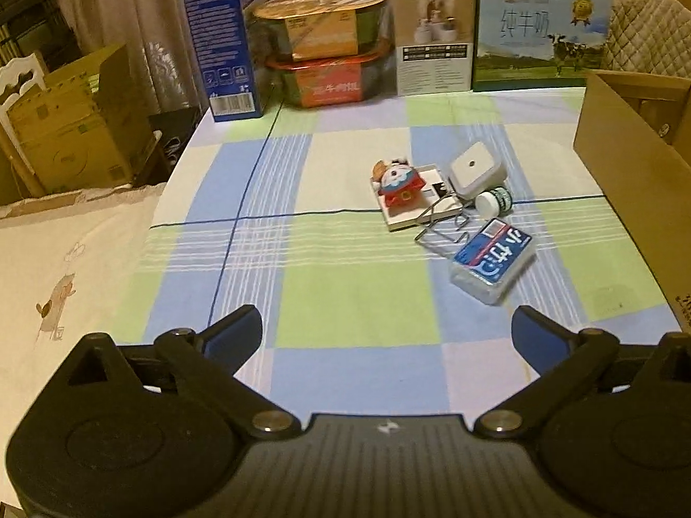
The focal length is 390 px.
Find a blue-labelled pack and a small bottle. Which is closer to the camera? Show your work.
Blue-labelled pack: pixel (493, 259), depth ~ 35.2 cm
Small bottle: pixel (494, 200), depth ~ 41.8 cm
Compare the depths: 35.2 < 41.8
Answer: blue-labelled pack
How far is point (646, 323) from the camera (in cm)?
31.6
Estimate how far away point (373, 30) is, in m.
0.554
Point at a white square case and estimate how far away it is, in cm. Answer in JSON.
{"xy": [473, 170], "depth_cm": 43.7}
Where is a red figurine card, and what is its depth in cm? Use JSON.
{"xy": [403, 191], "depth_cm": 42.4}
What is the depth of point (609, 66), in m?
0.724
